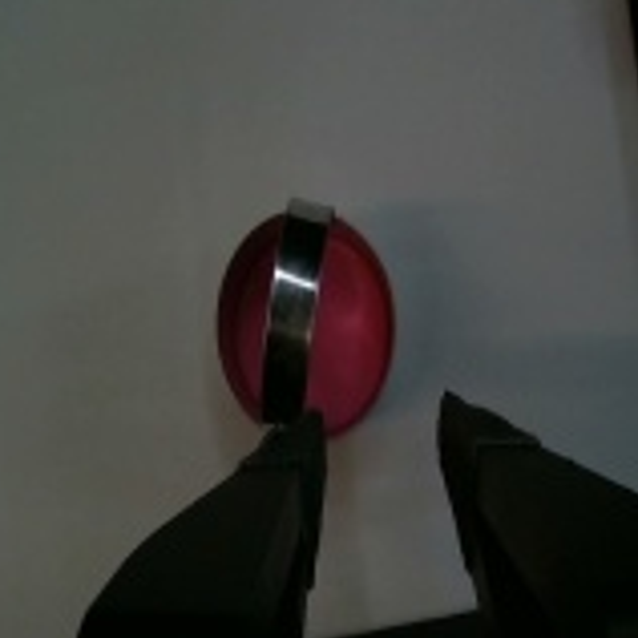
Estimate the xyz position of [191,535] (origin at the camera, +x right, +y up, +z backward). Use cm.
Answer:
(-1.8, -2.3, -9.1)

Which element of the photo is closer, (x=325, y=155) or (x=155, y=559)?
(x=155, y=559)

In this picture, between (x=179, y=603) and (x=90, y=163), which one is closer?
(x=179, y=603)

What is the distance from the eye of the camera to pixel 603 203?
22.6 cm

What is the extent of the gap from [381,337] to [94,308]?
108mm

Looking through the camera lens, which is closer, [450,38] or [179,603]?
[179,603]

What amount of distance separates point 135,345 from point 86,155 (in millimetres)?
57

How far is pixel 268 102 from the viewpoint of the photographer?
239mm

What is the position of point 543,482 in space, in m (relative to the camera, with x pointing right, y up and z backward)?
(0.036, -0.019, -0.098)

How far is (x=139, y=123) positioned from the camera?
0.24 m

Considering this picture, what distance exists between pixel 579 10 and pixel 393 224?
0.09m

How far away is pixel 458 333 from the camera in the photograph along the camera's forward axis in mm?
226

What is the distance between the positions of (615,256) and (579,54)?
0.06 metres

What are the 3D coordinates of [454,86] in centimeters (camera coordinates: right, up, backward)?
(5.0, 6.4, -23.4)

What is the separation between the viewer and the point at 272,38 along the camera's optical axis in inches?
9.49

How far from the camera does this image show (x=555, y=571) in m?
0.08

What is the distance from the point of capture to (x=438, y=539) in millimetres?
221

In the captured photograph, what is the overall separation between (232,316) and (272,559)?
5.15 inches

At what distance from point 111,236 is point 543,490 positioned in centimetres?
18.8

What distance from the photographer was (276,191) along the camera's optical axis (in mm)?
236

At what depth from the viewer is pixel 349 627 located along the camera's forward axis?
0.725 ft
